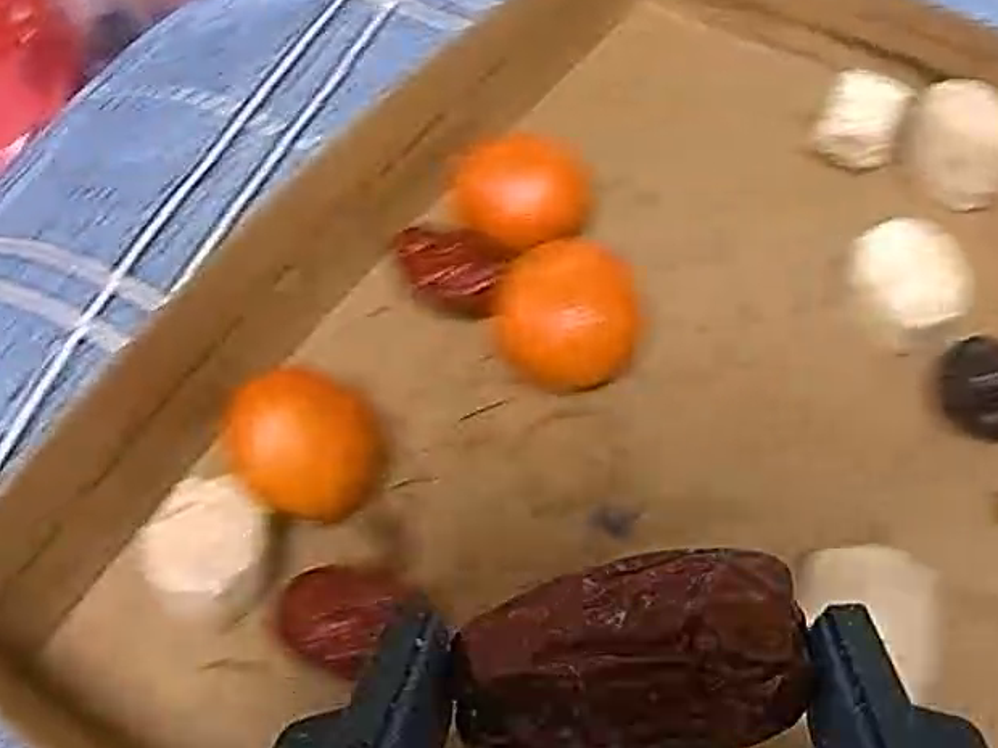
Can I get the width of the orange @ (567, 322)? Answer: The span of the orange @ (567, 322) from edge to edge is 3.2 centimeters.
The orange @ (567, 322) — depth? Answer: In camera coordinates, the orange @ (567, 322) has a depth of 21.1 centimeters.
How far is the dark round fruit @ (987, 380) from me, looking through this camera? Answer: The dark round fruit @ (987, 380) appears at a camera distance of 22.3 centimeters.
